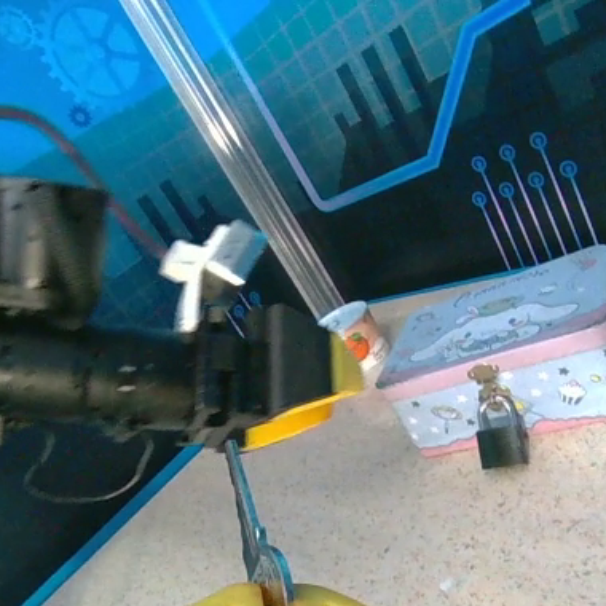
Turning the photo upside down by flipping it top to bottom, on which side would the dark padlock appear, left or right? right
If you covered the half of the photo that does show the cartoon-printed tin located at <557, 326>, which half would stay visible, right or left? left
